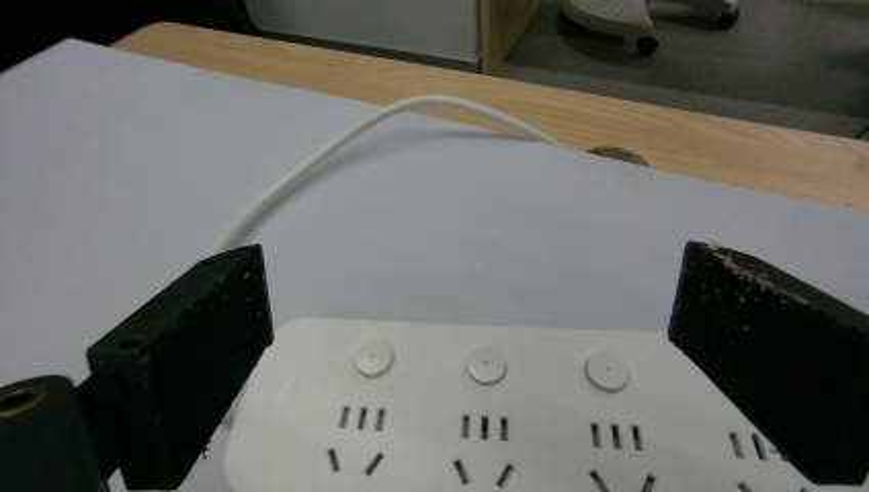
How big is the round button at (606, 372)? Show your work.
Actual size ~ 1.3 cm
Edge pixels: (594, 385), (620, 359)
Size in pixels = sqrt((620 - 594)**2 + (385 - 359)**2) = 37 px
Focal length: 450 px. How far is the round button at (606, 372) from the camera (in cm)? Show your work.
Distance = focal length * actual size / size in pixels = 450 * 1.3 / 37 = 15.8 cm
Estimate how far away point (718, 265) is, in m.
0.084
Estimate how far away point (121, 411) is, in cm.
5.9
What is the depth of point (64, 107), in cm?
39.1
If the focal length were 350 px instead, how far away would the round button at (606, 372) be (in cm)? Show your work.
Distance = focal length * actual size / size in pixels = 350 * 1.3 / 37 = 12.3 cm
